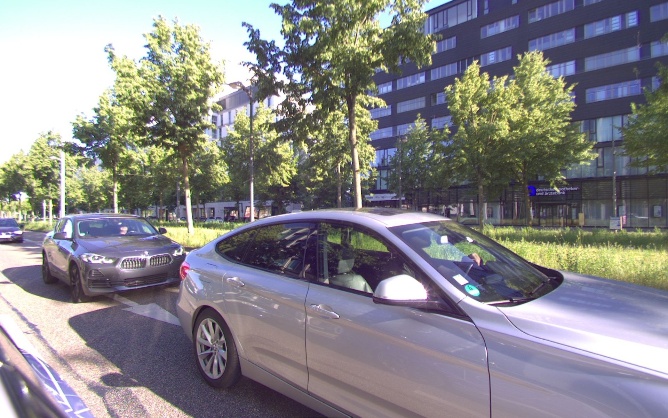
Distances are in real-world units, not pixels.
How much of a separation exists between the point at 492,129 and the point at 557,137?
1067 centimetres

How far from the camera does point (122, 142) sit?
25.1 m

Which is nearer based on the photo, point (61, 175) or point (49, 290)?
point (49, 290)

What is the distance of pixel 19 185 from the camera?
144ft

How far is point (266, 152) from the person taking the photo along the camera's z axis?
97.8 feet

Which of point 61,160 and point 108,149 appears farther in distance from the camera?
point 61,160

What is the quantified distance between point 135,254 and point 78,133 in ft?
71.4

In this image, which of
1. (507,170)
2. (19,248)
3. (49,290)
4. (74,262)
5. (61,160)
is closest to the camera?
(74,262)

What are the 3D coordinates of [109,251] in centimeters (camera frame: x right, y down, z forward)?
(-369, 71, 583)

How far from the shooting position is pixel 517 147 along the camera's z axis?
17.5m

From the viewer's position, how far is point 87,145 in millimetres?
21960

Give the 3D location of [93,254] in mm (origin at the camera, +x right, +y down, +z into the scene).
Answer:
(-3908, 758, 5765)

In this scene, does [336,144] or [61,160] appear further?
[61,160]

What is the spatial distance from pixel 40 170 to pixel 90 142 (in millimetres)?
18061

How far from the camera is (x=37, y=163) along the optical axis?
3475 centimetres

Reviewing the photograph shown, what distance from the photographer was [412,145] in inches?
1289

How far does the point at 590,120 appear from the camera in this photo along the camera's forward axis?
3572cm

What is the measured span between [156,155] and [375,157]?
29.6 m

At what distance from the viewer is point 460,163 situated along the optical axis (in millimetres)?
18208

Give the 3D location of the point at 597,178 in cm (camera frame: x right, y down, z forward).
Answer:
(2726, -286, 3518)

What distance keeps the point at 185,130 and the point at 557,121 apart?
25194 mm

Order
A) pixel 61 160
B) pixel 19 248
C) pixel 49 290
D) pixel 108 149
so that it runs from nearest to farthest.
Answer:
pixel 49 290, pixel 19 248, pixel 108 149, pixel 61 160

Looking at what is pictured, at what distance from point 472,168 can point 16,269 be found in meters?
19.1
